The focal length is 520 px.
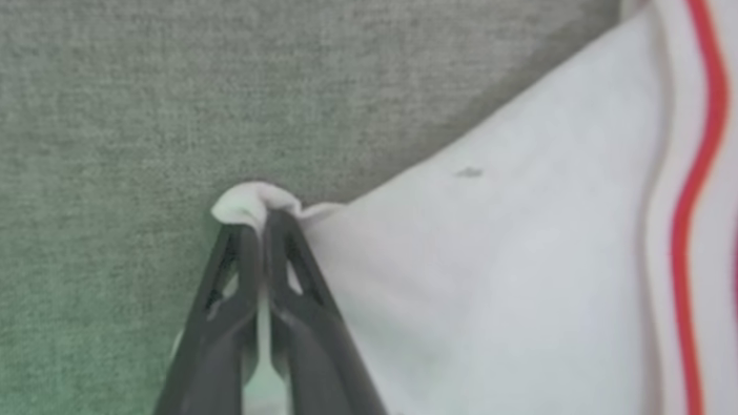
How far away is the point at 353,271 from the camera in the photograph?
0.348ft

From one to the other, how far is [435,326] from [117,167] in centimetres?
7.2

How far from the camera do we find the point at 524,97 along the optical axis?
11.7 centimetres

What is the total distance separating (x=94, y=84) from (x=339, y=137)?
5.1cm

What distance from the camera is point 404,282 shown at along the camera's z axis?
0.361ft

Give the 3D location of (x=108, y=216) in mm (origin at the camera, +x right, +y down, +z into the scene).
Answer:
(-53, 2, 99)

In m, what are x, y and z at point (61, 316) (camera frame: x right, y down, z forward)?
(-0.063, 0.023, 0.101)

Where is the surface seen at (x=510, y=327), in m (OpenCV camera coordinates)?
(0.029, 0.025, 0.119)

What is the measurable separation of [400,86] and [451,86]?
0.45 inches

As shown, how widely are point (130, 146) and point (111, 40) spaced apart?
0.022 metres

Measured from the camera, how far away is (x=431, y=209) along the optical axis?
11.0 centimetres

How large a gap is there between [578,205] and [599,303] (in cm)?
2.1

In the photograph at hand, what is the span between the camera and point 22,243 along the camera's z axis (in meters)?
0.096

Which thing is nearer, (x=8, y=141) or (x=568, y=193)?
(x=8, y=141)

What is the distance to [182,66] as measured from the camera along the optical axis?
9.8 centimetres

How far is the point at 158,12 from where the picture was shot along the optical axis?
95 mm

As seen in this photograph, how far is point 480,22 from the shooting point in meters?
0.114

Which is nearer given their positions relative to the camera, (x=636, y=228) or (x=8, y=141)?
(x=8, y=141)

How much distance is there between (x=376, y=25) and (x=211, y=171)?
1.81 inches

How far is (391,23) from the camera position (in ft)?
0.355
